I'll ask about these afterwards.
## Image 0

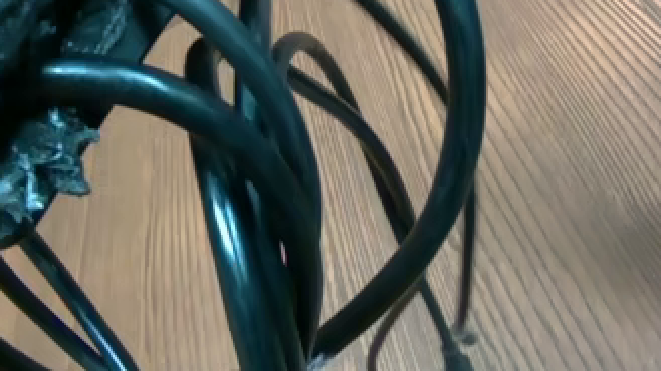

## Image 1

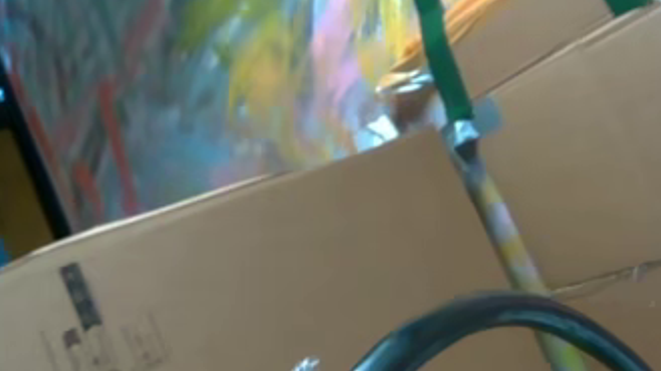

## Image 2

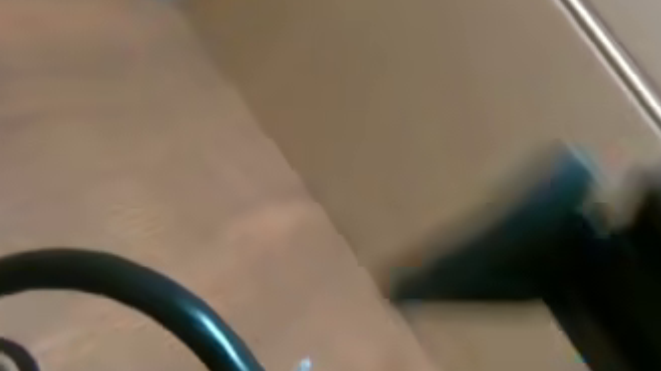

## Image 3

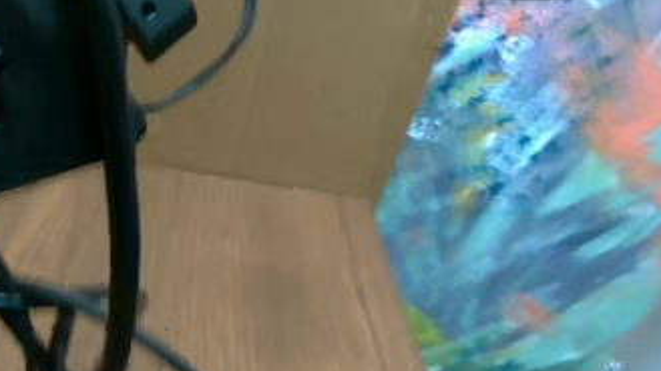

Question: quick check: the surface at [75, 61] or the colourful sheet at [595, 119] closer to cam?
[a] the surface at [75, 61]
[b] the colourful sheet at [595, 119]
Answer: a

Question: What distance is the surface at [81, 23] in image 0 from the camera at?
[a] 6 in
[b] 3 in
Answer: b

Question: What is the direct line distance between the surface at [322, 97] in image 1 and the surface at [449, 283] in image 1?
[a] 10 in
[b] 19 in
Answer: b

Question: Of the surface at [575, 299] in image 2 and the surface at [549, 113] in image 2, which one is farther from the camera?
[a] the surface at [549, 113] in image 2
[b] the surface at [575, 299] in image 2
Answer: a

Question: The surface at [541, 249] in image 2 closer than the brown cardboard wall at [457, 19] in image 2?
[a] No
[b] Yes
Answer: b

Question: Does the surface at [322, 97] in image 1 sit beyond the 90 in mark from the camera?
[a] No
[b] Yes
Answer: a

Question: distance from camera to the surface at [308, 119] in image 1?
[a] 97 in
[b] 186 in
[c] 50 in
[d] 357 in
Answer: c

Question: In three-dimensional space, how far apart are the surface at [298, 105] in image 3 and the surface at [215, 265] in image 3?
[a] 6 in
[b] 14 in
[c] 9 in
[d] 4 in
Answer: c

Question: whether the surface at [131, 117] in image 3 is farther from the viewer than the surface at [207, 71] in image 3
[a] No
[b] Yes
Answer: a

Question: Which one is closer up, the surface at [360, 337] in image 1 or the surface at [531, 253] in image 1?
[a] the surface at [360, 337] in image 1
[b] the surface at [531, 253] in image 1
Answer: a

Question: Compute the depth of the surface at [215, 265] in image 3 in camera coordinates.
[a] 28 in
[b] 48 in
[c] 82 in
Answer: a

